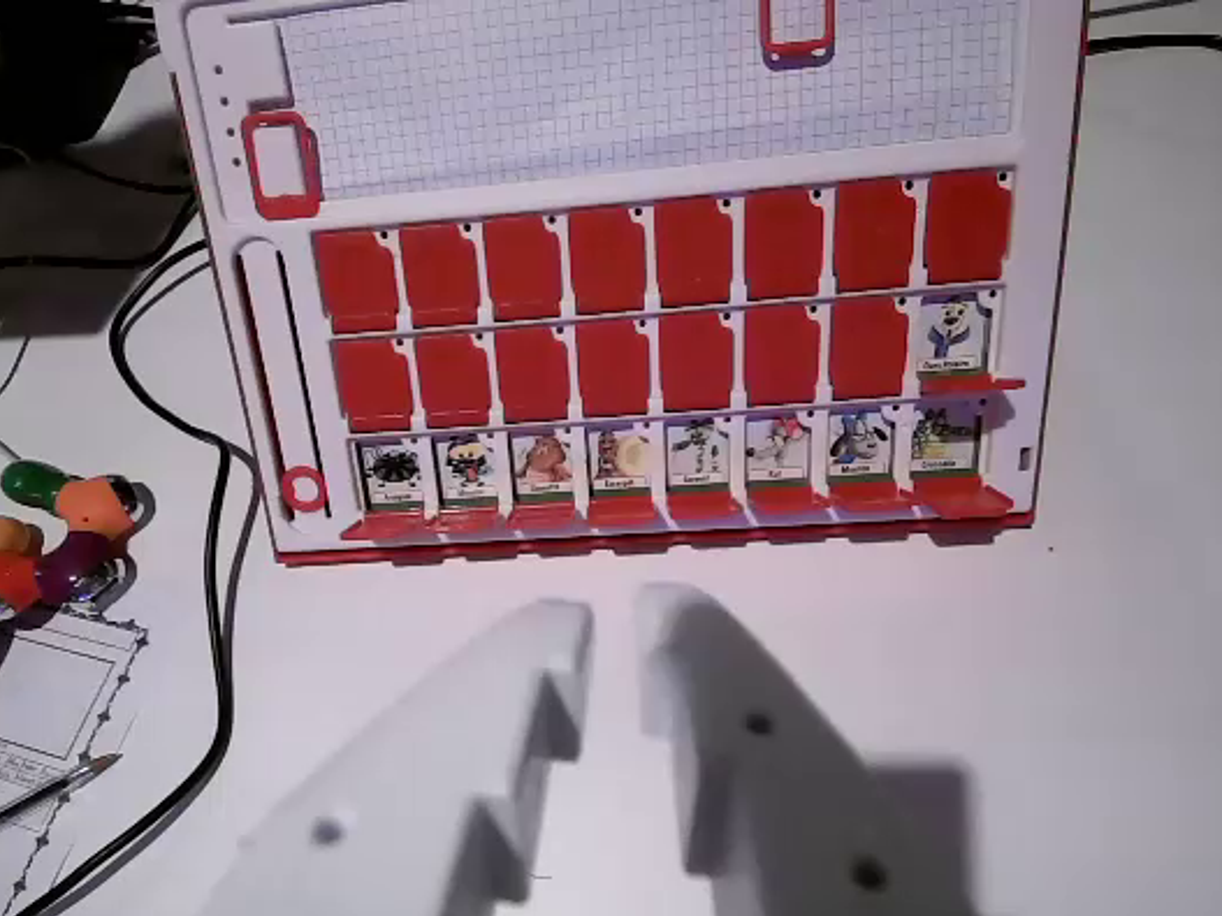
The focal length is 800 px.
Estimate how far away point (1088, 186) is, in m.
0.39
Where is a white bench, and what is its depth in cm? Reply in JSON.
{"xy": [1172, 696], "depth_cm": 28.7}
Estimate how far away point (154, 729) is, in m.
0.32
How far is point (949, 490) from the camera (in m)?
0.31
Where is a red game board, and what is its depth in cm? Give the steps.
Pixel: (636, 302)
Edges: (221, 281), (1058, 281)
Size in pixels = 1058 - 221 = 837 px
Real size ≈ 30.2 cm
Depth = focal length × real size / size in pixels = 800 × 30.2 / 837 = 28.9 cm
